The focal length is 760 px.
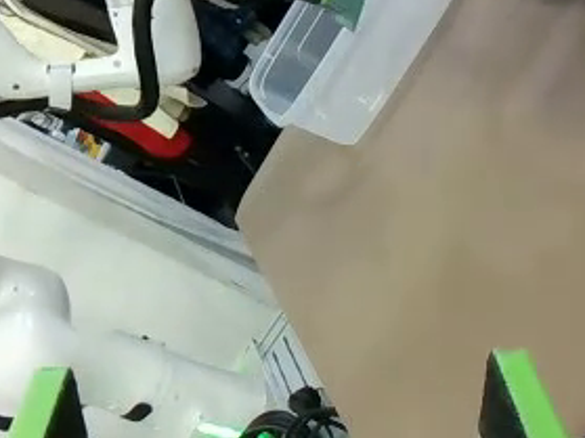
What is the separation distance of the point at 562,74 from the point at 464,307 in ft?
0.710

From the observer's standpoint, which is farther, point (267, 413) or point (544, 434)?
point (267, 413)

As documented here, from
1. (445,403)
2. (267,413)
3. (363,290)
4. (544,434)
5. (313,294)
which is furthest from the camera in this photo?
(267,413)

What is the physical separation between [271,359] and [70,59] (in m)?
1.135

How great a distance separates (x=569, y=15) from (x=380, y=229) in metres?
0.282

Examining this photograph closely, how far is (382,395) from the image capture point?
64.0 centimetres

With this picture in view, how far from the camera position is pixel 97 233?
202.3 cm

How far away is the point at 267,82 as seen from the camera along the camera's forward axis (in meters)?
0.956

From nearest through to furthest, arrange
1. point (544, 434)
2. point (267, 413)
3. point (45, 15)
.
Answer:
point (544, 434), point (267, 413), point (45, 15)

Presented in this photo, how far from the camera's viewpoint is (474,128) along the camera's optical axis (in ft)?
2.279

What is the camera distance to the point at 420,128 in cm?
77.8

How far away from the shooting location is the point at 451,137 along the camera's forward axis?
72.5 centimetres

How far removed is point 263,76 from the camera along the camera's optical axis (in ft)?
3.164

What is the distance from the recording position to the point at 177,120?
2.117 meters

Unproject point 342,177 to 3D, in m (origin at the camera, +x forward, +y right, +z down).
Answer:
(0.880, 0.059, -0.049)

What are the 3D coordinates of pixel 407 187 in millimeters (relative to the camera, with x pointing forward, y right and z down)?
(753, 116, -31)

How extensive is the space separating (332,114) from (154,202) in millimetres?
1606

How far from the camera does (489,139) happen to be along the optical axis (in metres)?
0.669

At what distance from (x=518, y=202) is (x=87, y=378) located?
1.993 ft

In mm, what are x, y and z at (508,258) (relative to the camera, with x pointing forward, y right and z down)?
(582, 171, 33)

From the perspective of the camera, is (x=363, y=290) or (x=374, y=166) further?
(x=374, y=166)

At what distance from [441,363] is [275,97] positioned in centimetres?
44.4

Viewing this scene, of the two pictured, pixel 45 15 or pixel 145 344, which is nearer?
pixel 145 344
